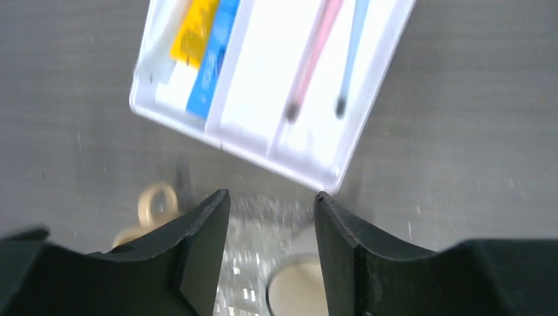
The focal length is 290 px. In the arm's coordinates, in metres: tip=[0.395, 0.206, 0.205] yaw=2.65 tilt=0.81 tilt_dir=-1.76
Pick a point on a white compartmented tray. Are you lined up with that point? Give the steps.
White compartmented tray: pixel (304, 148)
Spot straight below the gripper: (322, 160)
Gap right in the picture ≈ -0.020 m
Gap up in the picture ≈ 0.014 m
Picture right, in the arm's axes = (cos(yaw), sin(yaw)) = (cos(2.65), sin(2.65)) = (-0.882, 0.472)
Picture up, in the arm's axes = (-sin(yaw), cos(yaw)) = (-0.472, -0.882)
Move = gap right × picture right + gap up × picture up = -0.020 × (-0.882, 0.472) + 0.014 × (-0.472, -0.882) = (0.011, -0.022) m
Goal = tip + move = (0.395, 0.206) + (0.011, -0.022) = (0.406, 0.184) m
Length of the move = √(0.011² + (-0.022)²) = 0.025 m
Lined up (within 0.02 m)? 0.025 ≥ 0.02, so no
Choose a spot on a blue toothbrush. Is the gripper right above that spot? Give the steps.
Blue toothbrush: pixel (357, 34)
Spot straight below the gripper: (322, 160)
Gap right in the picture ≈ 0.037 m
Gap up in the picture ≈ 0.133 m
Picture right, in the arm's axes = (cos(yaw), sin(yaw)) = (cos(2.65), sin(2.65)) = (-0.882, 0.472)
Picture up, in the arm's axes = (-sin(yaw), cos(yaw)) = (-0.472, -0.882)
Move = gap right × picture right + gap up × picture up = 0.037 × (-0.882, 0.472) + 0.133 × (-0.472, -0.882) = (-0.095, -0.100) m
Goal = tip + move = (0.395, 0.206) + (-0.095, -0.100) = (0.300, 0.106) m
Length of the move = √((-0.095)² + (-0.100)²) = 0.138 m
Lined up (within 0.02 m)? 0.138 ≥ 0.02, so no
